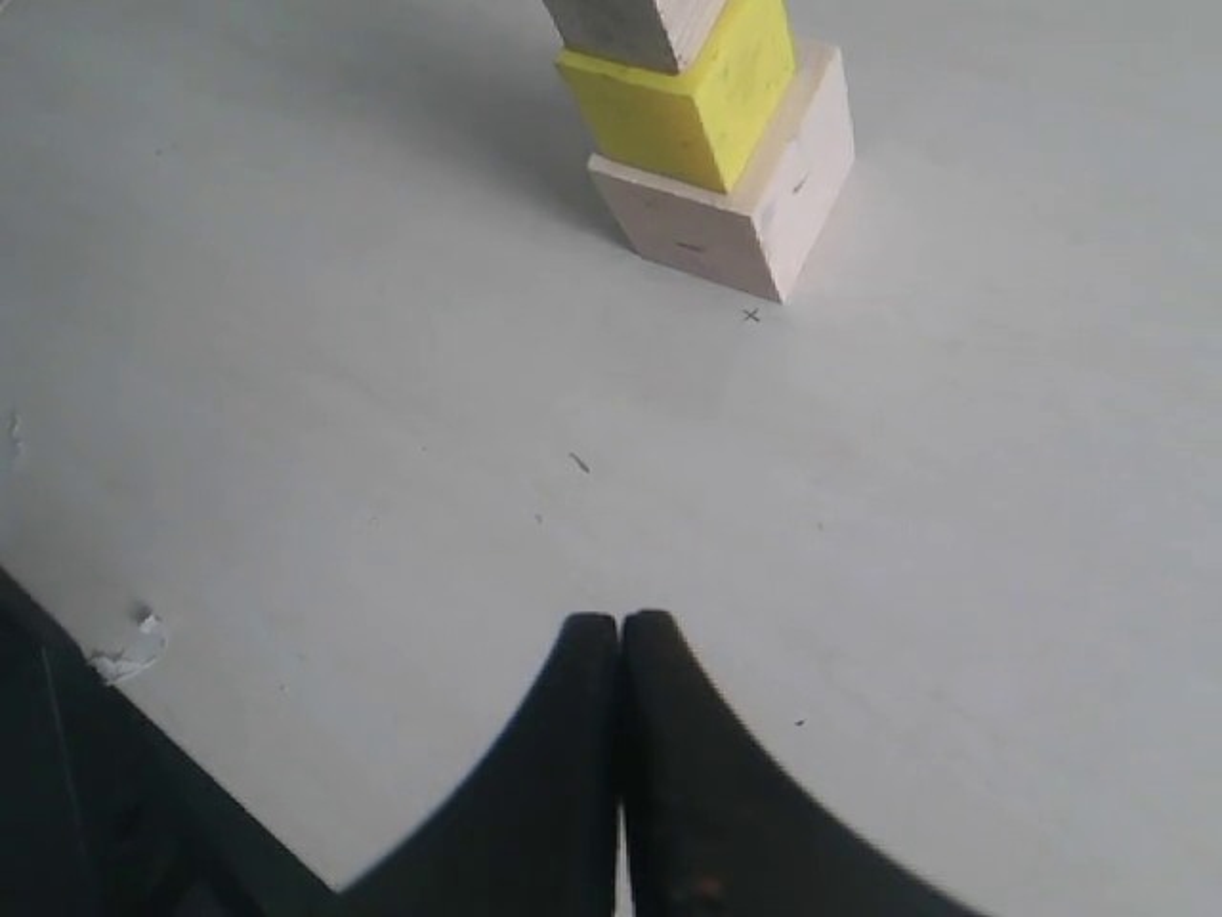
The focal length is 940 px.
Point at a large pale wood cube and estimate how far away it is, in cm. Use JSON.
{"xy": [749, 237], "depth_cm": 38.7}
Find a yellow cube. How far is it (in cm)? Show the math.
Location: (690, 125)
Edge pixels: (596, 135), (792, 76)
Size in pixels = √((792 − 596)² + (135 − 76)²) = 205 px
Real size ≈ 8.1 cm
Distance from the camera = focal length × real size / size in pixels = 940 × 8.1 / 205 = 37.1 cm
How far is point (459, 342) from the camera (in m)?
0.496
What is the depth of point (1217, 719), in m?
0.332
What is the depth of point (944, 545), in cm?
38.1
